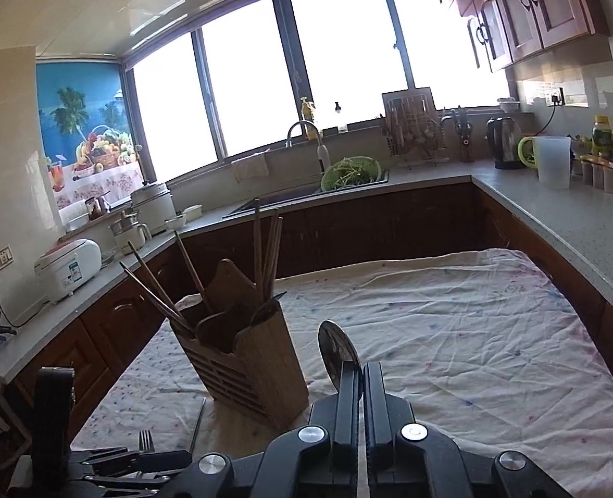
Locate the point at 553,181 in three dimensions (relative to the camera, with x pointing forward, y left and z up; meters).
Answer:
(0.761, -0.746, 0.238)

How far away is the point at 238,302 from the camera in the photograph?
36.4 centimetres

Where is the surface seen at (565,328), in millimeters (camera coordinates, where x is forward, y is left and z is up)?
(314, -343, -98)

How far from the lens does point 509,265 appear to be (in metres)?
0.495

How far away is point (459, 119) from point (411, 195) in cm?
56.9

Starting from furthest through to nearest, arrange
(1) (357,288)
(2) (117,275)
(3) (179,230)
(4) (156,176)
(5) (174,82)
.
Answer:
(4) (156,176)
(5) (174,82)
(3) (179,230)
(2) (117,275)
(1) (357,288)

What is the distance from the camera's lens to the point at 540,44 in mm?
677

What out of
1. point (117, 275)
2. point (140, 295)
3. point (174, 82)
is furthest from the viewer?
point (174, 82)

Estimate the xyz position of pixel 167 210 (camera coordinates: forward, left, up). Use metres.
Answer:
(1.864, 0.867, 0.253)

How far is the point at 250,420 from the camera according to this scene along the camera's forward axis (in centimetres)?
35.4

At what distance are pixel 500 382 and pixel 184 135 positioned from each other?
244.1cm

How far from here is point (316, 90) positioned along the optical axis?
6.106 feet

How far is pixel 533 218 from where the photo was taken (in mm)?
576

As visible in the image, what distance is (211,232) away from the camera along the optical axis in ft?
5.014

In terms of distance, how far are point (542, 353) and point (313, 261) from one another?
1.193m

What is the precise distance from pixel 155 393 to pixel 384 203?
3.584 ft

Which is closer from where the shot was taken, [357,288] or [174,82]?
[357,288]

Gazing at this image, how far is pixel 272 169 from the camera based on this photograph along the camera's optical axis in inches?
75.19

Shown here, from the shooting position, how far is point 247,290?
0.346 meters

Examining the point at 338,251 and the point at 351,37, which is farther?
the point at 351,37

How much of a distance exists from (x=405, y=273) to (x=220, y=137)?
1.948 metres

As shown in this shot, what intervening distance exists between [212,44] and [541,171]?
220.0cm

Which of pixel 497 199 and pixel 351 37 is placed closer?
pixel 497 199
